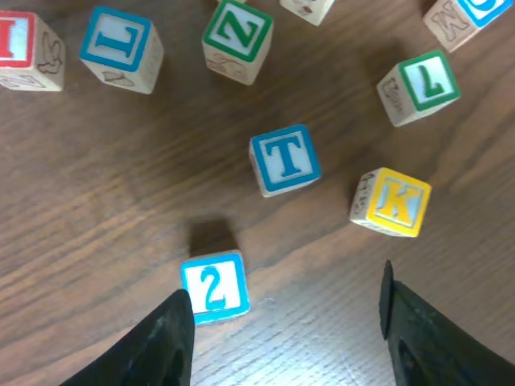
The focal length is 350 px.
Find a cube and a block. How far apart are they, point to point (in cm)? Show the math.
Cube: at (393, 196), depth ~ 18.2 cm
Block: at (16, 52), depth ~ 16.9 cm
Offset across the image ~ 20.1 cm
Depth offset = 18.2 - 16.9 = 1.3 cm
Distance = sqrt(offset across the image**2 + depth offset**2) = sqrt(20.1**2 + 1.3**2) = 20.1 cm
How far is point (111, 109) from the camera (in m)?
0.200
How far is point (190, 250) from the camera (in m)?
0.197
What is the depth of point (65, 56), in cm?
20.1
